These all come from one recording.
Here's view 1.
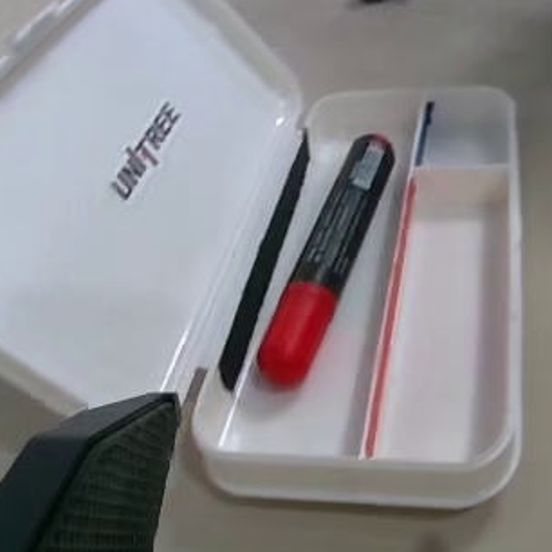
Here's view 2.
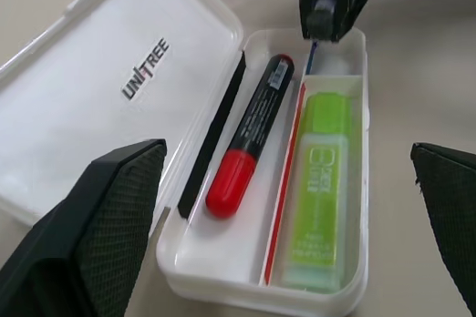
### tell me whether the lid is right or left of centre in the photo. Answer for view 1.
left

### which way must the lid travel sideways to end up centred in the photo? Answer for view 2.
right

